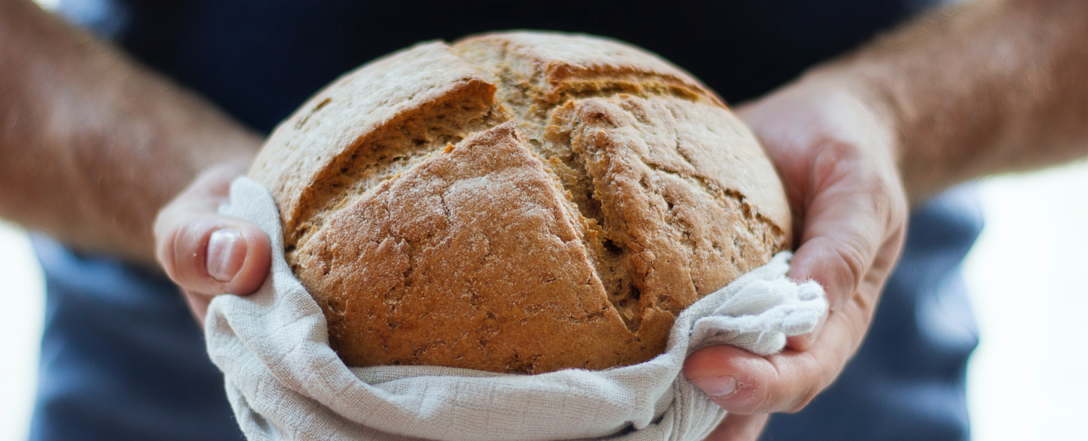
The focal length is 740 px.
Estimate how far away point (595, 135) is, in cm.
28.1
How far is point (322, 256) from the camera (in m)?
0.271
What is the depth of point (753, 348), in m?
0.269
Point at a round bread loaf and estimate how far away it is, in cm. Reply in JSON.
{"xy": [515, 202], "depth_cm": 25.7}
